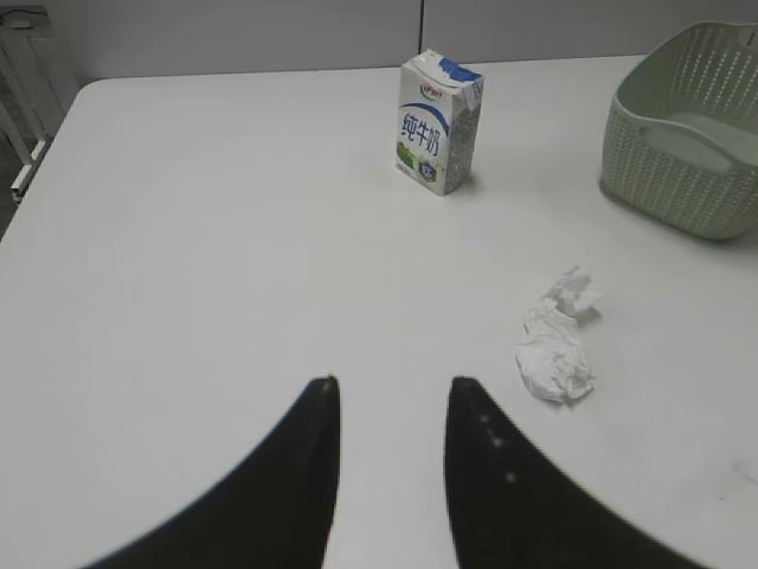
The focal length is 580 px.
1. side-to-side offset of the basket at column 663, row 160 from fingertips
right by 21.2 cm
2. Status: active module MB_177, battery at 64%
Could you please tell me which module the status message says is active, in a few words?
MB_177
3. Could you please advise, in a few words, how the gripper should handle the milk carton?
Grip its sides gently, keep upright
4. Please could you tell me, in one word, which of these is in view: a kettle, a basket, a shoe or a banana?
Basket
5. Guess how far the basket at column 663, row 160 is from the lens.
~45.2 cm
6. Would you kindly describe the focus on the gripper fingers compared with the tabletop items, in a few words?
Fingers blurry, tabletop items sharper
